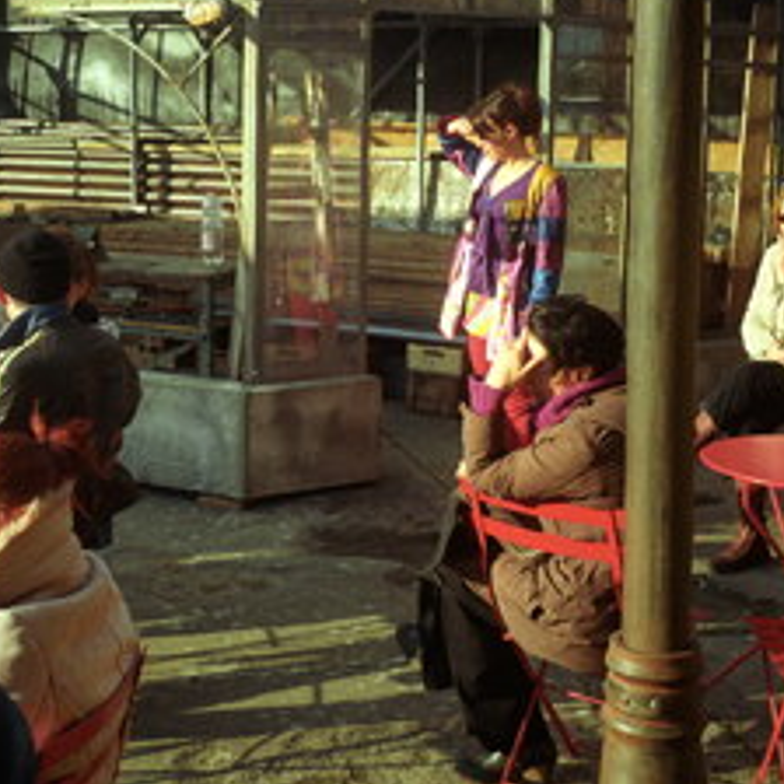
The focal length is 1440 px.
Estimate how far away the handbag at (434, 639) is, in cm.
426.2
